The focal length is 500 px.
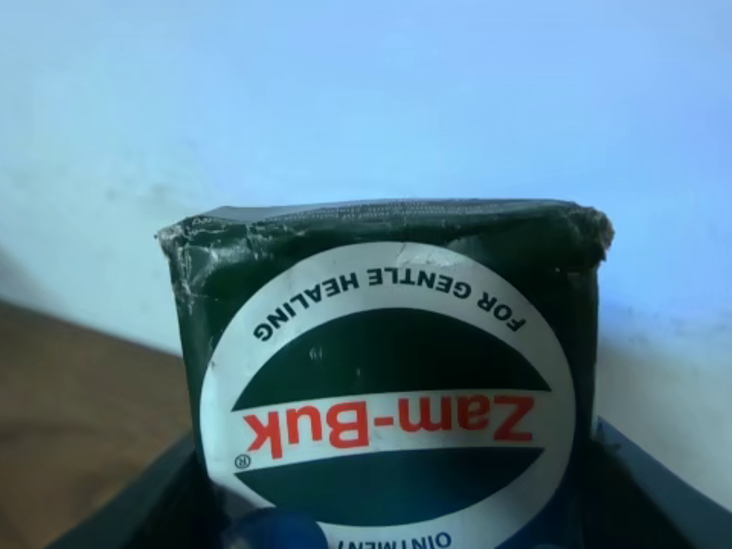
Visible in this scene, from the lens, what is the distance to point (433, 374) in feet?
0.224

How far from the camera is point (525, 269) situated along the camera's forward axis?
0.067m

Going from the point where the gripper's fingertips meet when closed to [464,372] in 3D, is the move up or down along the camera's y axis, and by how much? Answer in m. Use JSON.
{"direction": "up", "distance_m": 0.021}

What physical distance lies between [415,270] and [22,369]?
1.273 feet

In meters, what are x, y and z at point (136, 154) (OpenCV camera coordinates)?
(-0.094, -0.049, 0.204)

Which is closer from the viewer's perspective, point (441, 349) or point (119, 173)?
point (441, 349)

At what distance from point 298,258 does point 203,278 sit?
0.54 inches

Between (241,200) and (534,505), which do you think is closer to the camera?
(534,505)

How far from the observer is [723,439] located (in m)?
0.188

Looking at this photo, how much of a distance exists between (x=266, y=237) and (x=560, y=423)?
0.162ft

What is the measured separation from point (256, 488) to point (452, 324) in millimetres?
37

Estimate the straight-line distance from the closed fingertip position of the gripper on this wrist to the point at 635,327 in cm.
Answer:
12.0

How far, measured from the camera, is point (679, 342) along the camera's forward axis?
16.6 centimetres

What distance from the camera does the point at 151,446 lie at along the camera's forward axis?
0.311m

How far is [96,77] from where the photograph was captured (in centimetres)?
18.3

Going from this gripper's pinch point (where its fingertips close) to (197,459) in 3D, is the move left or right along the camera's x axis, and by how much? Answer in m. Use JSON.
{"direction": "left", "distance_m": 0.028}

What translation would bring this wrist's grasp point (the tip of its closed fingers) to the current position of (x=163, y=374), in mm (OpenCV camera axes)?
(-143, 35, 254)

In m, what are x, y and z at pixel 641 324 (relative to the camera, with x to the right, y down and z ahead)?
(0.096, 0.017, 0.168)

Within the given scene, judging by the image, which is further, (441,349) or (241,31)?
(241,31)

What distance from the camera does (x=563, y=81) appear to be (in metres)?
0.132

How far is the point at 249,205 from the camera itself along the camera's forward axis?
0.660 feet

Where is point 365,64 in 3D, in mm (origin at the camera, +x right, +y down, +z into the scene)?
(0, -61, 143)

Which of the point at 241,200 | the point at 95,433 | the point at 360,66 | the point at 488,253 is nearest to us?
the point at 488,253

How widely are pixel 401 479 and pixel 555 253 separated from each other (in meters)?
0.038

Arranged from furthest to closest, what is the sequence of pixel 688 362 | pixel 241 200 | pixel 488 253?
pixel 241 200 → pixel 688 362 → pixel 488 253

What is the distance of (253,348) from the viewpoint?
0.069 m
